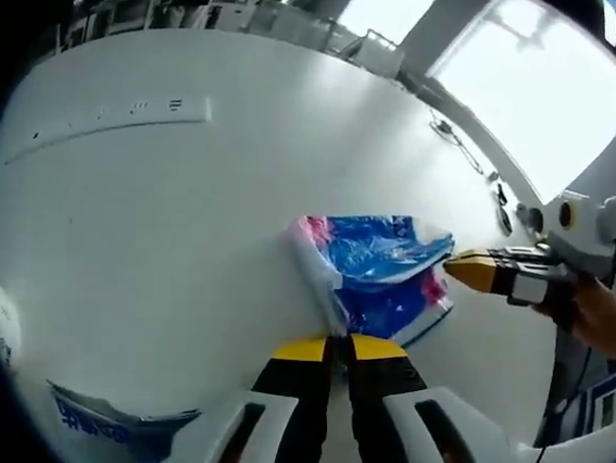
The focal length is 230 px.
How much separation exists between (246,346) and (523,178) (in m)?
2.05

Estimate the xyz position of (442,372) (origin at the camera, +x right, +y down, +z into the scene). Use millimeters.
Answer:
(107, 115, 138)

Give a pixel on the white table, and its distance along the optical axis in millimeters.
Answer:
(158, 241), 117 millimeters

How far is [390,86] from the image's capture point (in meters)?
0.75

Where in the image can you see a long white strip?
[107,119]

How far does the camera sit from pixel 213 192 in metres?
0.15

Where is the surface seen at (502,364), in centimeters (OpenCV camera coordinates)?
(22.9, 16.1, 16.7)

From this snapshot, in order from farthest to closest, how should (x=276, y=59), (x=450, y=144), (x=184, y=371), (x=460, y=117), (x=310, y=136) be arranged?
(x=460, y=117) → (x=450, y=144) → (x=276, y=59) → (x=310, y=136) → (x=184, y=371)

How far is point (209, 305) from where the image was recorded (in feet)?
0.36

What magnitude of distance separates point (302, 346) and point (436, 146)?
566 mm

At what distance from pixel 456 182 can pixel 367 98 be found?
0.27 metres

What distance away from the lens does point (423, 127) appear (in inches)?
21.00

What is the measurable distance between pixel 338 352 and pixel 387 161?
256 millimetres

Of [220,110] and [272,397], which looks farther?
[220,110]

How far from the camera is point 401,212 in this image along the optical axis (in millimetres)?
233

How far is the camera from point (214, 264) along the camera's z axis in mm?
126

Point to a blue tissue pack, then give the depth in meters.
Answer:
[380, 266], 0.140 meters

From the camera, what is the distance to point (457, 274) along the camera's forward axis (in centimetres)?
16.4

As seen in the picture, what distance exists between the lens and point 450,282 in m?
0.20

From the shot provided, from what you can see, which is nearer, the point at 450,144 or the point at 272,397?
the point at 272,397
